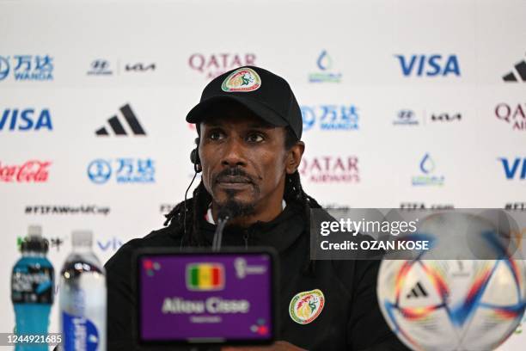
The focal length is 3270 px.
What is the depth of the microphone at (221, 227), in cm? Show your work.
Edge pixels: (226, 208), (215, 250)
Physical size across the line of sight ~ 6.6 cm
Size in pixels = sqrt((226 - 215)**2 + (250 - 208)**2) = 43 px
Distance from the camera = focal length * physical size / size in pixels = 3270 * 6.6 / 43 = 501.9 cm
